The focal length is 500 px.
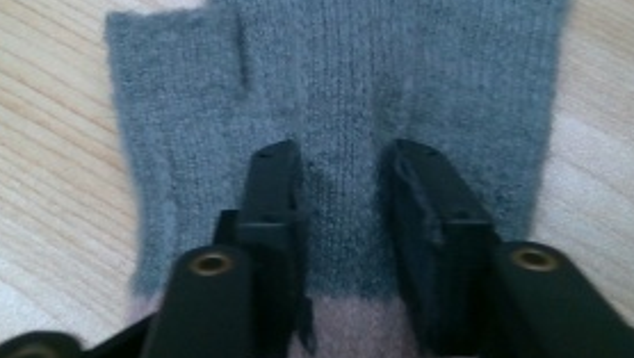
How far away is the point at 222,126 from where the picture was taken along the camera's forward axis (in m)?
0.100

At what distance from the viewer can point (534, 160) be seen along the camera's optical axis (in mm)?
113

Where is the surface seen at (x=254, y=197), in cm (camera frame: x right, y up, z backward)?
(-1.0, -0.3, -7.8)

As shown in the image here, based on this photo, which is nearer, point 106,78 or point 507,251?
point 507,251

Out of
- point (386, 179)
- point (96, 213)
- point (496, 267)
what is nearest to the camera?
point (496, 267)

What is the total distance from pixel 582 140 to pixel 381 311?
6.5cm

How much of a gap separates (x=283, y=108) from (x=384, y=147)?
0.070 feet

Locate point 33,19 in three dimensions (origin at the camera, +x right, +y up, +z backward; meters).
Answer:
(-0.075, 0.042, -0.126)

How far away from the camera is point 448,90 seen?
0.101 metres

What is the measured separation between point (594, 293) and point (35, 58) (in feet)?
0.432

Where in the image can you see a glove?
(356, 46)

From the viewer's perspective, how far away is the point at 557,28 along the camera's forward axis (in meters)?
0.123

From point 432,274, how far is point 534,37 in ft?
0.232

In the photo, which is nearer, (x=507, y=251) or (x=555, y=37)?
(x=507, y=251)

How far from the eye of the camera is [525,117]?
0.112 m

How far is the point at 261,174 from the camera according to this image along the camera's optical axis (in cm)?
8.5

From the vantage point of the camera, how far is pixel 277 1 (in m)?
0.104

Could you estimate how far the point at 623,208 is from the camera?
0.117 meters
